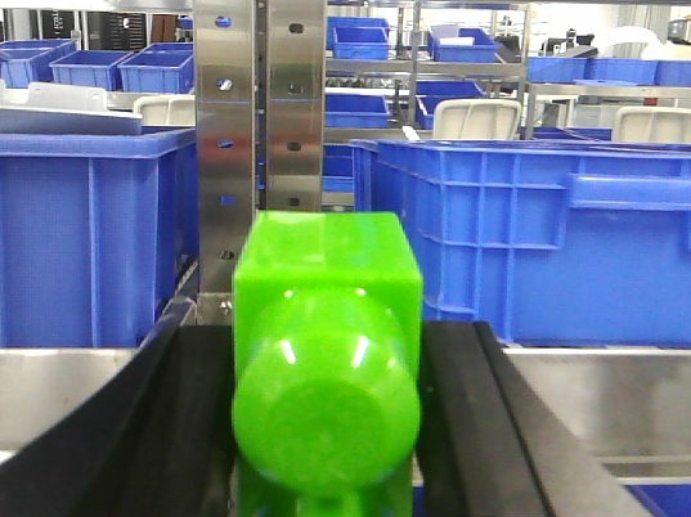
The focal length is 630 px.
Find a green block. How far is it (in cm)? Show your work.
Location: (326, 290)
Edge pixels: (234, 365), (418, 365)
Apparent size = 418 - 234 = 184 px
Physical size ~ 2.8 cm
Depth = focal length * physical size / apparent size = 630 * 2.8 / 184 = 9.6 cm
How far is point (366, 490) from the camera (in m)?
0.092
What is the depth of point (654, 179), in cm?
46.3
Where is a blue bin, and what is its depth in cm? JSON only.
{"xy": [561, 238], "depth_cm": 48.0}
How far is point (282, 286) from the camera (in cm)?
9.7
